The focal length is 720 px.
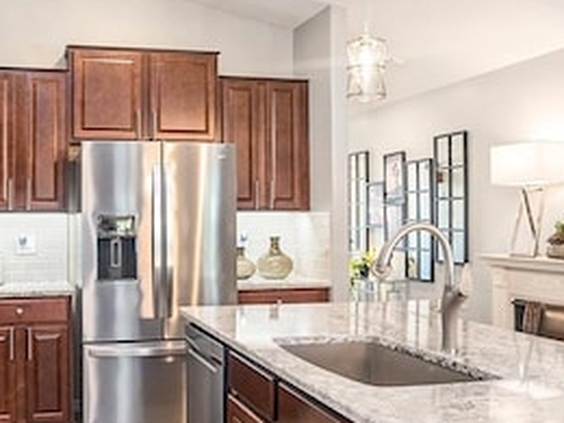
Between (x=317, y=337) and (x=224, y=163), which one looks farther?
(x=224, y=163)

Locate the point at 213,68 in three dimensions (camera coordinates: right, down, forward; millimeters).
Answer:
(-471, -959, 4808)

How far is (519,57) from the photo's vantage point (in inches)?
243

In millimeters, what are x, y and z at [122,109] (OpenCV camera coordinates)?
(-1045, -661, 4586)

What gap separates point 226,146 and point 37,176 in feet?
4.16

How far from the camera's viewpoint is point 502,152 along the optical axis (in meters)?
5.83

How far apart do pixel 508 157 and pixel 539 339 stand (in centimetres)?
344

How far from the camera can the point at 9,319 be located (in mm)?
4181

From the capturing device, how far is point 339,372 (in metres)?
2.57

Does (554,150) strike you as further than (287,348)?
Yes

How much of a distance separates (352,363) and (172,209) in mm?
2066

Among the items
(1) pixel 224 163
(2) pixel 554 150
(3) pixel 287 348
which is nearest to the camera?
(3) pixel 287 348

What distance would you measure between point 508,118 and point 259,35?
2.35m

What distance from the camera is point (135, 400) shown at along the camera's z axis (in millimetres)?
4251

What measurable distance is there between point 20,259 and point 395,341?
321cm

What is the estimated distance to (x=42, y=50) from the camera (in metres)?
4.96

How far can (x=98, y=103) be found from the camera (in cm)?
454

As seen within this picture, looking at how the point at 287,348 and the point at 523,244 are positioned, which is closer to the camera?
the point at 287,348

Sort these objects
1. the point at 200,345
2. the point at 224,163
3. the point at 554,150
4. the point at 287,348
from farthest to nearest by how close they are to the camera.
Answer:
1. the point at 554,150
2. the point at 224,163
3. the point at 200,345
4. the point at 287,348

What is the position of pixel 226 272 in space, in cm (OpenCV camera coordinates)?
(-36, 38, 448)

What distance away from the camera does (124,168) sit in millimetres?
4229

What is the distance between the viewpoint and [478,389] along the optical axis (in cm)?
179

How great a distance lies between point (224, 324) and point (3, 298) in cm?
196
